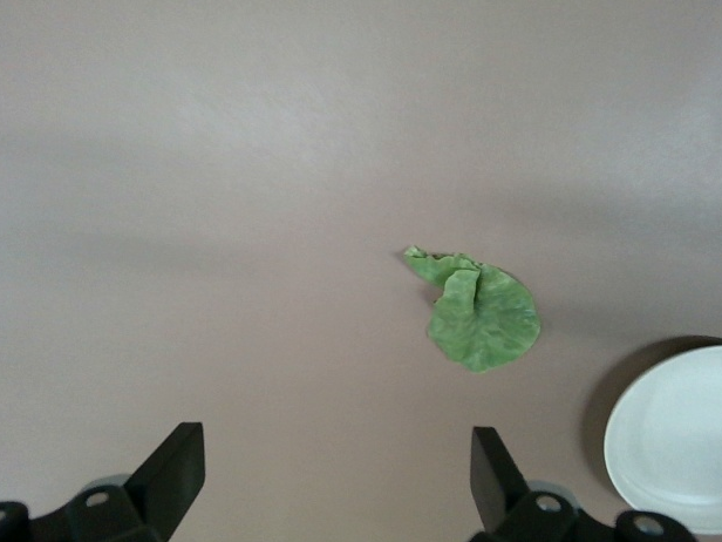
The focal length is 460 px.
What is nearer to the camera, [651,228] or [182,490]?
[182,490]

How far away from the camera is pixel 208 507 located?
54.7 cm

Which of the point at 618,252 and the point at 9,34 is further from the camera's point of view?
the point at 9,34

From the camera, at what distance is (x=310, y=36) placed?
1.343 feet

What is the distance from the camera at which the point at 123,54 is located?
0.435 m

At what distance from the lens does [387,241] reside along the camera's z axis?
0.443 metres

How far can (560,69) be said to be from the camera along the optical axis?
388 millimetres

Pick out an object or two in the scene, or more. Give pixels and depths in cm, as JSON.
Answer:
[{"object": "lettuce", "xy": [479, 313], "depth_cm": 43.9}]

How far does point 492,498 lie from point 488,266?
1.076 feet

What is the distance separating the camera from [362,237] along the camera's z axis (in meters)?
0.445

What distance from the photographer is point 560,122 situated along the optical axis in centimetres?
39.7

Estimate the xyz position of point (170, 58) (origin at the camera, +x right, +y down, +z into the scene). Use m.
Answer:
(-0.180, -0.200, 0.430)

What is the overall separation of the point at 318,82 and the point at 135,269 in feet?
0.896

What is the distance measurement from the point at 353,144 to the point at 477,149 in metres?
0.114

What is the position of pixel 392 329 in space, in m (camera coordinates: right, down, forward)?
(0.032, 0.059, 0.462)

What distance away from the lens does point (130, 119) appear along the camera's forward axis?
1.473 feet

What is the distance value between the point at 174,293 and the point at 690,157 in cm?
51.1
